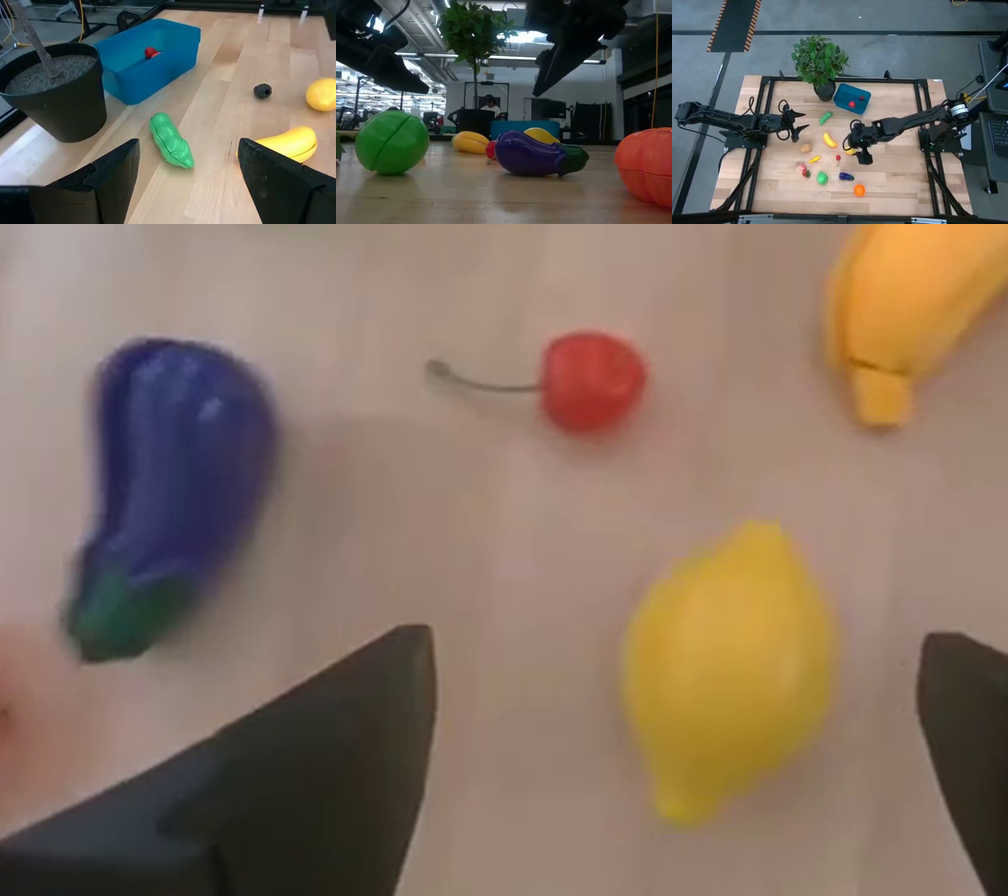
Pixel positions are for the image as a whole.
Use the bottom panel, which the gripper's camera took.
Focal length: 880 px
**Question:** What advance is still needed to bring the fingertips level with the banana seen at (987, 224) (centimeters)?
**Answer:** 10.6 centimeters

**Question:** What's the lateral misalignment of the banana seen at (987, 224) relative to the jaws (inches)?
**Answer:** 2.9 inches to the right

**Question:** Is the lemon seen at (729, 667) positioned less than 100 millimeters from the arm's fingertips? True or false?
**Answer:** true

